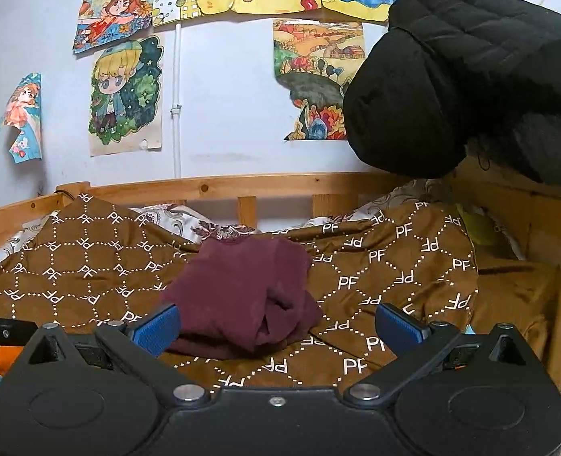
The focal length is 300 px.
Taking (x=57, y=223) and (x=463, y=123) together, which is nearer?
(x=463, y=123)

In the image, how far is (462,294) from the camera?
1.107ft

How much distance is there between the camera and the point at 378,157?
0.527 metres

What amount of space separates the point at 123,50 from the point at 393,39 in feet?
2.527

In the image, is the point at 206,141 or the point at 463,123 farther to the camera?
the point at 206,141

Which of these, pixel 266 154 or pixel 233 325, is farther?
pixel 266 154

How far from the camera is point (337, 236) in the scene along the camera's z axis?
57.8 cm

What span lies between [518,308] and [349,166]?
1.953 feet

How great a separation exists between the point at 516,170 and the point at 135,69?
983 millimetres

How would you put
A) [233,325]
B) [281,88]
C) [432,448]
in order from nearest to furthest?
[432,448] → [233,325] → [281,88]

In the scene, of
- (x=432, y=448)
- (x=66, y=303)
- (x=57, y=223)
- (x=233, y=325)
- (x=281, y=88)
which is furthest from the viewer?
(x=281, y=88)

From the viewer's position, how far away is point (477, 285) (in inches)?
13.79

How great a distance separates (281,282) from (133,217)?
0.416 m

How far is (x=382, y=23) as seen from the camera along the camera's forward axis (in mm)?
709

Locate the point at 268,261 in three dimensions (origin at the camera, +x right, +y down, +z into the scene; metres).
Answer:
(-0.020, 0.055, 0.493)

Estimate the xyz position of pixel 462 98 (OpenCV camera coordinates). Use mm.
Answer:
(300, -216, 398)

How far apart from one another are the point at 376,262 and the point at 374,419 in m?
0.486

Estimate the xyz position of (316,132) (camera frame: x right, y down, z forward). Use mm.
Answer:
(97, -260, 789)

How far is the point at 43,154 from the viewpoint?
0.786 meters

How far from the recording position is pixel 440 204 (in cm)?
52.3

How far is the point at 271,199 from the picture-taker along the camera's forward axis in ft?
2.545

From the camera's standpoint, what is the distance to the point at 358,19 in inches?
27.87

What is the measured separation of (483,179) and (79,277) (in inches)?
34.14
